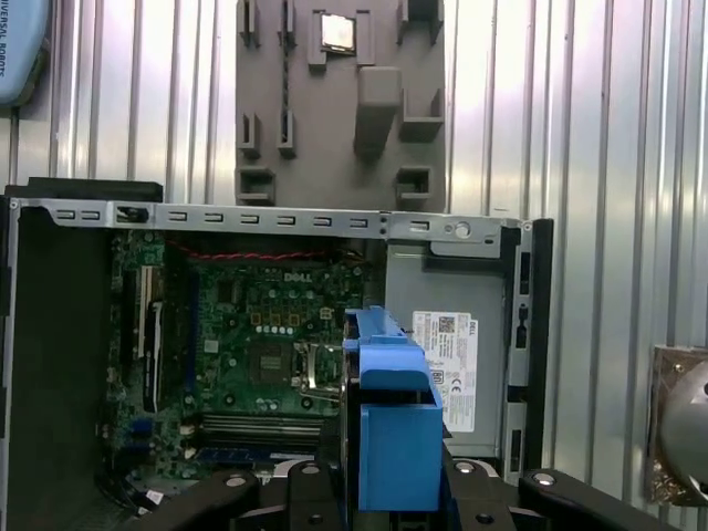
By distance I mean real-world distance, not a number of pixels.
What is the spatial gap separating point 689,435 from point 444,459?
1.401 feet

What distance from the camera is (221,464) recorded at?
1.351 feet

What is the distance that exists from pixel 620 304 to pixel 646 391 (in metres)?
0.09

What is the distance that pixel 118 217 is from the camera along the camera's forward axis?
266 mm

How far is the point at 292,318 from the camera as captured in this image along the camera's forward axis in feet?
1.36

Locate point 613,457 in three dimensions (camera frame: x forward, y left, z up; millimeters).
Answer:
(447, -270, -193)

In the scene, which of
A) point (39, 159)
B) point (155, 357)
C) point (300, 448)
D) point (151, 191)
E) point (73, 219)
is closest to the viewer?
point (73, 219)

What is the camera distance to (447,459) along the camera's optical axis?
0.12m

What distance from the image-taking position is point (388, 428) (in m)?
0.11

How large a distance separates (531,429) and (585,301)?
0.743 feet

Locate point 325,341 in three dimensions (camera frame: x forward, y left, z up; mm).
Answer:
(422, 25, -68)

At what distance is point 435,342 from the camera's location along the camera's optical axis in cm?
28.3

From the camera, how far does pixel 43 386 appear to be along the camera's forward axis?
311 mm

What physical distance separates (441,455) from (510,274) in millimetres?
188

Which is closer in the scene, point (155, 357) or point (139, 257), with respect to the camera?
point (155, 357)

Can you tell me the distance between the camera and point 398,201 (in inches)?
16.62

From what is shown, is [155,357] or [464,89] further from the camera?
[464,89]

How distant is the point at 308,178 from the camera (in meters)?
0.43

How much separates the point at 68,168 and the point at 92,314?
0.16 meters

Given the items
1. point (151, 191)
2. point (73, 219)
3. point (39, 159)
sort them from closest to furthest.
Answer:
point (73, 219) → point (151, 191) → point (39, 159)

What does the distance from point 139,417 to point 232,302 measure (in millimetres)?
143

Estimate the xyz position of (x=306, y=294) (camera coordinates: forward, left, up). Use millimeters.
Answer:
(413, 42, -23)

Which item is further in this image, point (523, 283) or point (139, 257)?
point (139, 257)
